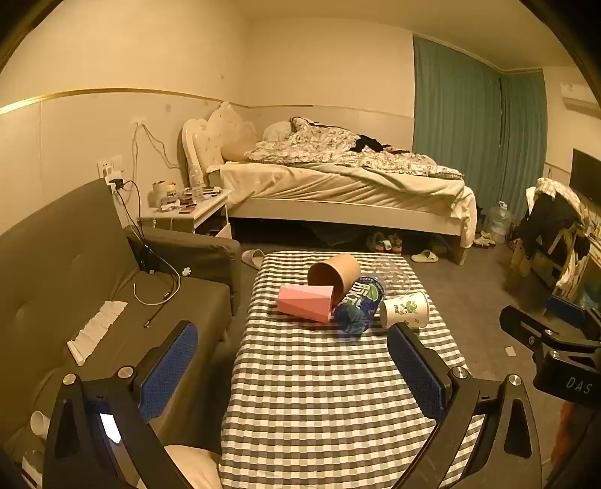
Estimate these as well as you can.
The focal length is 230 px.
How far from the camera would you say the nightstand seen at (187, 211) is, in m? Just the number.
1.02

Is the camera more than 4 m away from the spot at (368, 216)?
no

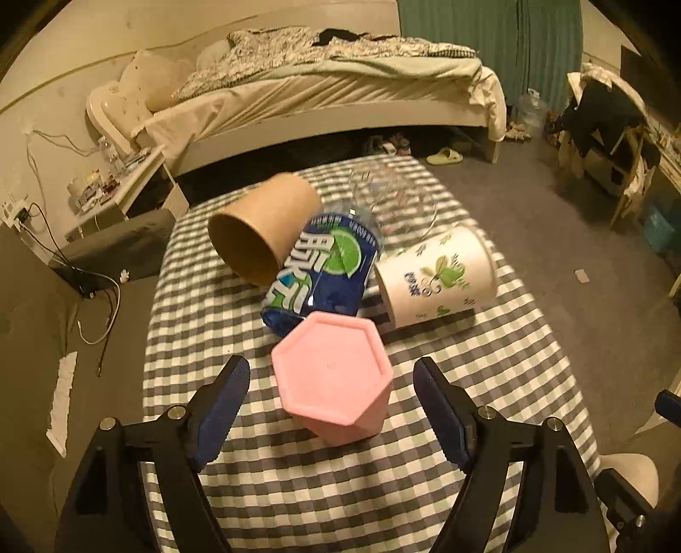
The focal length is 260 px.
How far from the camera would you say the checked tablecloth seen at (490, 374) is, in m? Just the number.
0.17

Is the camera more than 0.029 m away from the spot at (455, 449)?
yes

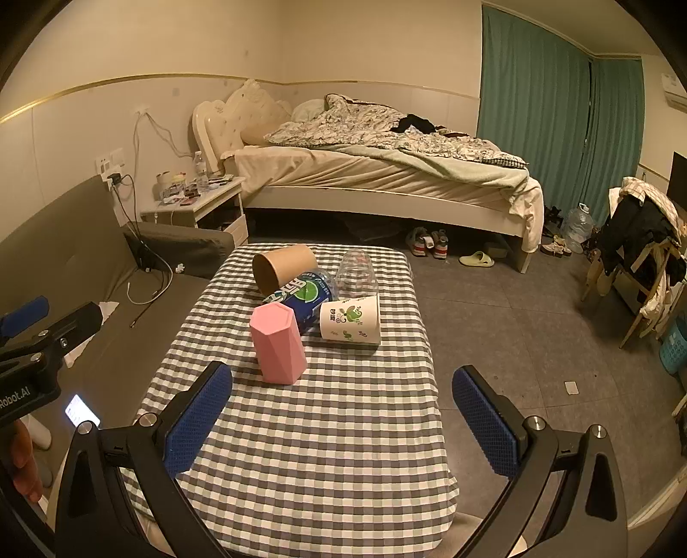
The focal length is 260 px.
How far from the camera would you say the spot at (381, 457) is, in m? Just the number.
0.25

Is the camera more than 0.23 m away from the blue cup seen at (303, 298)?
yes

